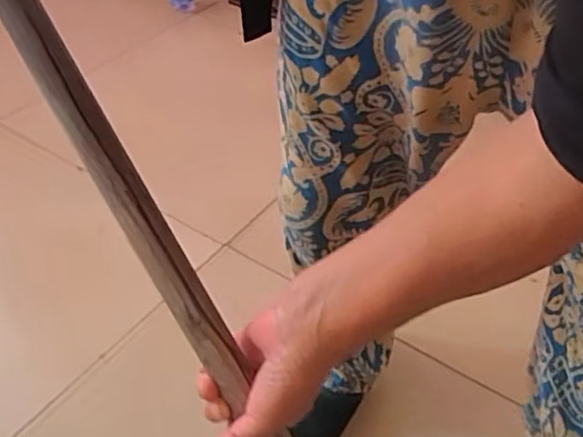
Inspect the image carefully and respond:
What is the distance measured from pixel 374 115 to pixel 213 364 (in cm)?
23.6

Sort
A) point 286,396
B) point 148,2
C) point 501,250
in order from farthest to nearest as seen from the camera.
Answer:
point 148,2 > point 286,396 > point 501,250

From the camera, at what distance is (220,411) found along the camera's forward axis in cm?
43.4

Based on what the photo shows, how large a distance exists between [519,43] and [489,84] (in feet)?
0.138

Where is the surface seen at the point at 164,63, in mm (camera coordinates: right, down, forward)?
(-313, -393, 1654)

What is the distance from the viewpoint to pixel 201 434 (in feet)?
2.940

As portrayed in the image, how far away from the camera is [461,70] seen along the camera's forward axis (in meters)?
0.433

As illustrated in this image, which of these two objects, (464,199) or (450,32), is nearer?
(464,199)

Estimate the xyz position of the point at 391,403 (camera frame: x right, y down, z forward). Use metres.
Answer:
(0.164, 0.299, 0.999)

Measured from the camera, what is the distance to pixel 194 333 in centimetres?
42.8

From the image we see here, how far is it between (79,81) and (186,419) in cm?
60.5

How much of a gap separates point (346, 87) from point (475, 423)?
2.201ft

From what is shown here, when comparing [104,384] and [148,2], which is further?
[148,2]

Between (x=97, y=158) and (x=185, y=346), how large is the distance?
0.584 meters

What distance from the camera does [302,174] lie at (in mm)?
562

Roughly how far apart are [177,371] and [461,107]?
63.8 cm

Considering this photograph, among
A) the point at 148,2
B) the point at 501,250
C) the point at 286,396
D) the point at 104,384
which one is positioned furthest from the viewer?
the point at 148,2

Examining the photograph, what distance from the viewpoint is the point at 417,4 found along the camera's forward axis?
400 mm

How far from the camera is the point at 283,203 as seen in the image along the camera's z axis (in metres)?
0.600

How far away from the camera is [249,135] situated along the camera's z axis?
65.96 inches

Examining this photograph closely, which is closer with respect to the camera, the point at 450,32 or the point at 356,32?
the point at 450,32

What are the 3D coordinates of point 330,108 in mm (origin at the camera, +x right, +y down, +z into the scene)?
(34, -89, 510)

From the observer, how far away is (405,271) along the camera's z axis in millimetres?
343
